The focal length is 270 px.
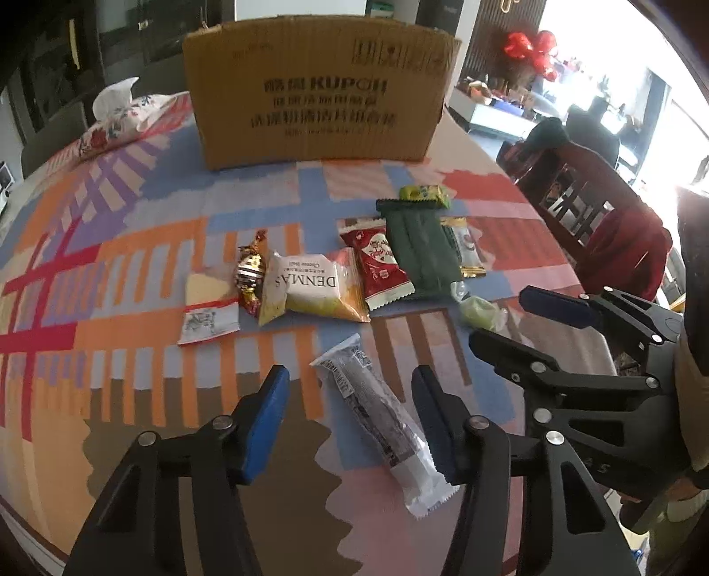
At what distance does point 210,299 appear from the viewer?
153 millimetres

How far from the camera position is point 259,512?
0.346ft

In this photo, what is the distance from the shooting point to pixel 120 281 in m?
0.160

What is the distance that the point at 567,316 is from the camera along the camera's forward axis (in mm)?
131

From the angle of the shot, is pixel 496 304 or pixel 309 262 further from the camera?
pixel 496 304

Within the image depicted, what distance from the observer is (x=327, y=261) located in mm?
155

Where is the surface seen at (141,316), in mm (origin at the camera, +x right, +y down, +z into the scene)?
(-147, 10, 150)

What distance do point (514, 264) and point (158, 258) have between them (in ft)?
0.963

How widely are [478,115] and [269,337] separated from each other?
2344mm

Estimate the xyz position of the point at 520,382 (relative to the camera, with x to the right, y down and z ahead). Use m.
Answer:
(0.076, 0.036, 0.102)

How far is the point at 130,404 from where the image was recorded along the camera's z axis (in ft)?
0.395

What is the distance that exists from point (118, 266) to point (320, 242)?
6.96 inches

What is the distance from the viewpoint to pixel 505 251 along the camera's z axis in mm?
210

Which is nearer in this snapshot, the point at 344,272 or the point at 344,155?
the point at 344,272

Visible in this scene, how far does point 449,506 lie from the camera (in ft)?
0.373

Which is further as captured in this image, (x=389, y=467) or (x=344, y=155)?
(x=344, y=155)

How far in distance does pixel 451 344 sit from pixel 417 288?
43 millimetres

